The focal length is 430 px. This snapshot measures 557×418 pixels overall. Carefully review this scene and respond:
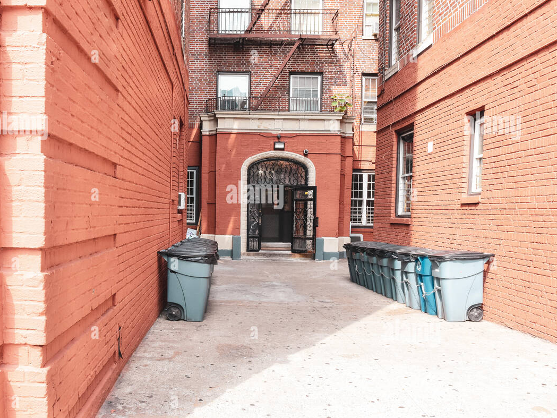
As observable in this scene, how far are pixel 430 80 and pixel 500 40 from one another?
2233 mm

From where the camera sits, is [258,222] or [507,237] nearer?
[507,237]

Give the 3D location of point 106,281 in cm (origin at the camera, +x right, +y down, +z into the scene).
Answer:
(-149, 63, 365)

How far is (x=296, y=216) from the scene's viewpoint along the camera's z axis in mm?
17440

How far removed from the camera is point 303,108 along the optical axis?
1826cm

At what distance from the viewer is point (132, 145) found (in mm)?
4648

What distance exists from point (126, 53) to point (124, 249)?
1.96 metres

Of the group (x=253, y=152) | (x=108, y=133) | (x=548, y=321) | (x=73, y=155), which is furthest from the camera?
(x=253, y=152)

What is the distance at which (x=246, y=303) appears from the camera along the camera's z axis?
8021 millimetres

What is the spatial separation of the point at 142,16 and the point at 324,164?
12305 mm

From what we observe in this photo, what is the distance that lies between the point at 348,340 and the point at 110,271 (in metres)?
3.33

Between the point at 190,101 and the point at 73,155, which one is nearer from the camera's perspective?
the point at 73,155

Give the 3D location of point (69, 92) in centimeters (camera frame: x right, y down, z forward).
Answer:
(-134, -74, 270)

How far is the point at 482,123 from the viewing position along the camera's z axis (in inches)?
304

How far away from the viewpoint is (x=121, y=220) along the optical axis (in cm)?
417

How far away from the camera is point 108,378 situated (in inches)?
143

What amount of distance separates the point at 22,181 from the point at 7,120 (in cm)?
34

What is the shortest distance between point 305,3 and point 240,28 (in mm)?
2917

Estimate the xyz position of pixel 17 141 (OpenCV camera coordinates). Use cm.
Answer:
(-143, -37, 229)

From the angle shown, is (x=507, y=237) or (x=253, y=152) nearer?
(x=507, y=237)

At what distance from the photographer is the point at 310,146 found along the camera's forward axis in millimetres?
16707

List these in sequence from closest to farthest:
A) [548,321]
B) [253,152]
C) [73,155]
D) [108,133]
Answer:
[73,155] → [108,133] → [548,321] → [253,152]

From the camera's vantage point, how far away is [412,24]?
34.2 ft
